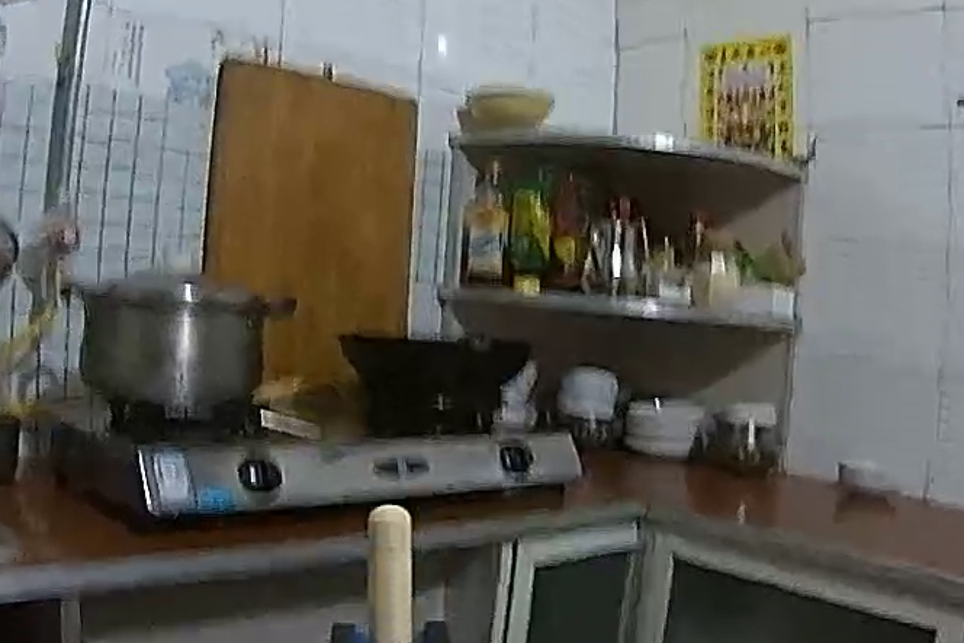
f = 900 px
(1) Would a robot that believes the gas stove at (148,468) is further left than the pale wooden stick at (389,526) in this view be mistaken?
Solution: No.
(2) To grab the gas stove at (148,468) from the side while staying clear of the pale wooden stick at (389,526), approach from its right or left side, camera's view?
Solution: Left.
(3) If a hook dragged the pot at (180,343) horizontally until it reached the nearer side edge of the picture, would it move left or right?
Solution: Left.
